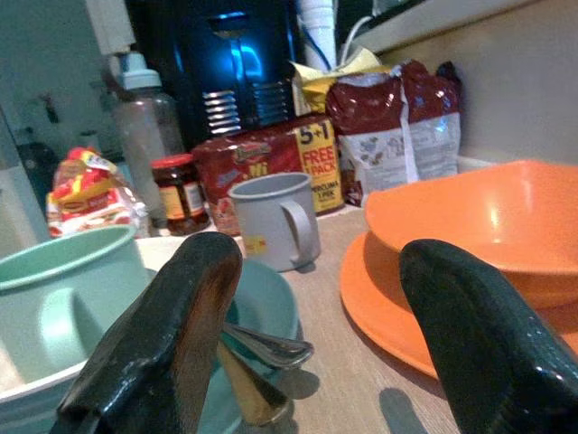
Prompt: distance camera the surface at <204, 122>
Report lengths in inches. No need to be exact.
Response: 23

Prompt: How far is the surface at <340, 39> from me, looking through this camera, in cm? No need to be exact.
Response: 65

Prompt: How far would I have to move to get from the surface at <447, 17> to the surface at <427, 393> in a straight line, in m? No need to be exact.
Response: 0.40

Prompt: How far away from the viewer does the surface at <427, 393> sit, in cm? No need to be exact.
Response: 18

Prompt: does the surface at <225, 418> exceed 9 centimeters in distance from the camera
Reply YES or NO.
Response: YES

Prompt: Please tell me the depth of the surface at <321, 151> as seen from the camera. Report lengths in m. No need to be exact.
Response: 0.45

